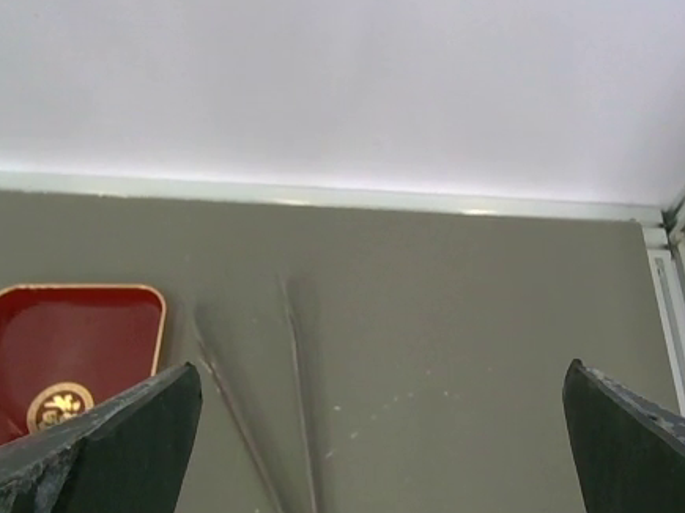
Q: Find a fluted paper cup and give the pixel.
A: I can't tell, because I don't see any fluted paper cup.
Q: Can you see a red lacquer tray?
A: Yes.
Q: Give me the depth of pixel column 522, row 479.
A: Roughly 0.509 meters.
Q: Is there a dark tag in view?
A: No.
